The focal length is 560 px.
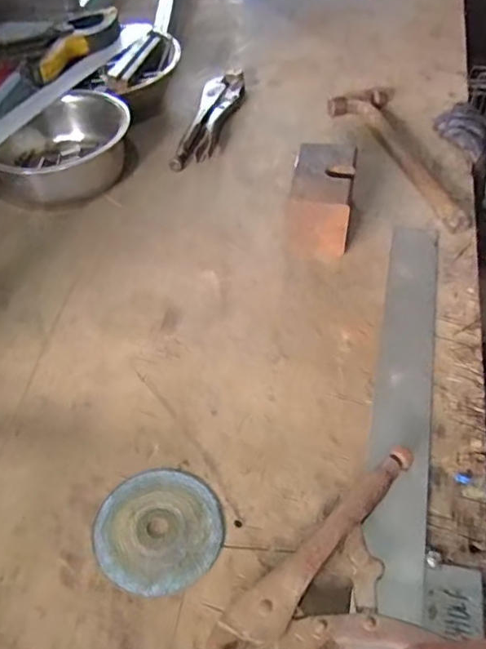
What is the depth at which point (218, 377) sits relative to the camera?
49.5 cm

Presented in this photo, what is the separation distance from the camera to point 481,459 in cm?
43.4

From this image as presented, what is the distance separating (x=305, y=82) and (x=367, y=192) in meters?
0.284

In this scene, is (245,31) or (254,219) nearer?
(254,219)

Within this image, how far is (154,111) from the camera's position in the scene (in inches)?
32.69

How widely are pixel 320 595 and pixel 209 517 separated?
0.094 meters

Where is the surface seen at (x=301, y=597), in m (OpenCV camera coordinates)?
(0.038, 0.180, 0.353)

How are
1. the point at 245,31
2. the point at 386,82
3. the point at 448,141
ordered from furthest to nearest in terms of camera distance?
1. the point at 245,31
2. the point at 386,82
3. the point at 448,141

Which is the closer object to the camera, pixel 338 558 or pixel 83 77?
pixel 338 558

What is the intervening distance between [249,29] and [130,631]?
93.8cm

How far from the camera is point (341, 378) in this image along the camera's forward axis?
1.603ft

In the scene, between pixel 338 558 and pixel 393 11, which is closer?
pixel 338 558

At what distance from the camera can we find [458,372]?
49.1cm

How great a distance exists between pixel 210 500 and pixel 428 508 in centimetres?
16.1

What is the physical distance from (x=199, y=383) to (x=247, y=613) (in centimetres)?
20.3

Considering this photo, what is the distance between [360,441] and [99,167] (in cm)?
43.0

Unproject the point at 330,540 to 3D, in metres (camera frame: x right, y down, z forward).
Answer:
(0.060, 0.149, 0.374)

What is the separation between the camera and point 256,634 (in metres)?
0.337

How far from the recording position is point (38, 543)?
392mm

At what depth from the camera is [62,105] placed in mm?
730

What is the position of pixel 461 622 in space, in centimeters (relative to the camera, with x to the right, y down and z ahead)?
(14.1, 19.4, 35.2)

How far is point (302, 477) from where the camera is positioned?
0.426 metres

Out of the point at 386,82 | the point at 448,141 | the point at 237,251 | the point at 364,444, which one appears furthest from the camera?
the point at 386,82
